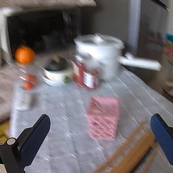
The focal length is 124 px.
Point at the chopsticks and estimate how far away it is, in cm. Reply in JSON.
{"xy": [124, 159], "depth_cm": 26.1}
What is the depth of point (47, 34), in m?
0.599
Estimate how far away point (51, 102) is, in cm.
44.4
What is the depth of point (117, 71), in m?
0.643
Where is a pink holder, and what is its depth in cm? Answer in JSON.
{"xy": [103, 118], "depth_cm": 28.2}
